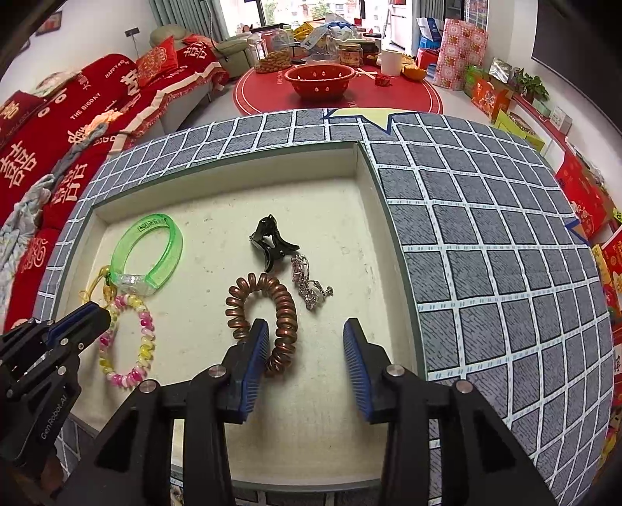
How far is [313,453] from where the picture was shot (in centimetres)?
10.1

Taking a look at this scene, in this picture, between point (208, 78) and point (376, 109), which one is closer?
point (376, 109)

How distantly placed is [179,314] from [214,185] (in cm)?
11.0

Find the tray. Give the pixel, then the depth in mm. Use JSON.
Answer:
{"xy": [350, 217], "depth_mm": 169}

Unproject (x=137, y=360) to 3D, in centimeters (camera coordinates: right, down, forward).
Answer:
(-11.9, 6.7, 13.0)

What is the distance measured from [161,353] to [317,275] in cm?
12.0

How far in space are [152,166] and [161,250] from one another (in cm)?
16.9

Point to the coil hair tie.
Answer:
[264, 315]

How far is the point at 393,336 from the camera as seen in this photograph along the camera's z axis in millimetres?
124

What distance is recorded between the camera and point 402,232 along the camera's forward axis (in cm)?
16.0

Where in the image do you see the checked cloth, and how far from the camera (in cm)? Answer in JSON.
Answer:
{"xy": [485, 253], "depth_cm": 14.4}

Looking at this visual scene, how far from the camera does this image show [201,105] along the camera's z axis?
155.1 centimetres

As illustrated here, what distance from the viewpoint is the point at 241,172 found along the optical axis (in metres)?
0.179

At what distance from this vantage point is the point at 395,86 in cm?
53.4

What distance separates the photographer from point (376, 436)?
102 mm

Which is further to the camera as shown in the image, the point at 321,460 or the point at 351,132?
the point at 351,132

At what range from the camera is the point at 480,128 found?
0.725ft

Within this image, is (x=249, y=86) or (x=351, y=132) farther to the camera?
(x=249, y=86)

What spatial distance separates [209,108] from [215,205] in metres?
1.987

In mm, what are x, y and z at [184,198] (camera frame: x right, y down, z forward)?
(-110, -62, 195)
